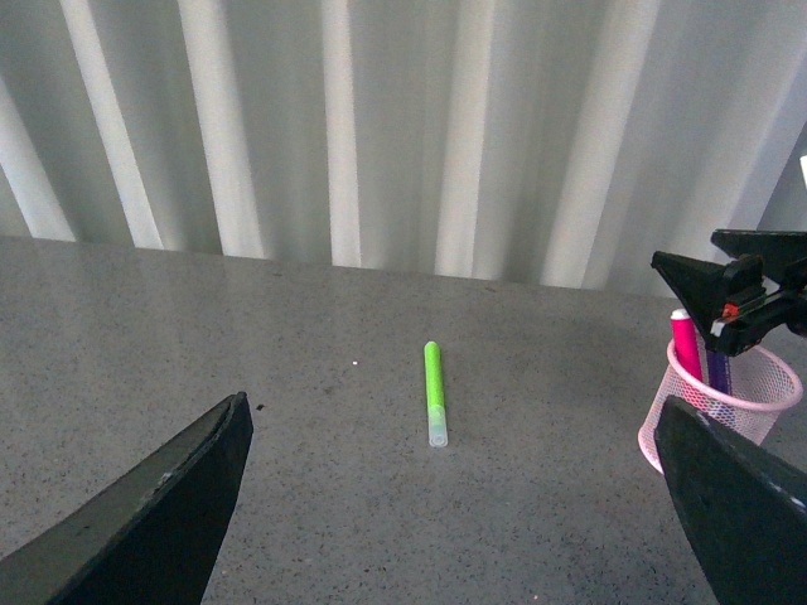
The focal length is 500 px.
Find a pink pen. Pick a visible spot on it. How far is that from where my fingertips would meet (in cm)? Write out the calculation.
Where the fingertips would meet: at (448, 415), depth ≈ 10.2 cm
Pink pen: at (687, 342), depth ≈ 37.2 cm
Forward = object depth − fingertip depth = 37.2 − 10.2 = 27.0 cm
Right of the fingertips ≈ 20.3 cm
Down from the fingertips ≈ 0.3 cm
Distance = √(forward² + right² + down²) = √(27.0² + 20.3² + 0.3²) = 33.8 cm
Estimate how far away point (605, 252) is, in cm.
65.7
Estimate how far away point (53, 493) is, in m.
0.368
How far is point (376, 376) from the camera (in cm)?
50.1
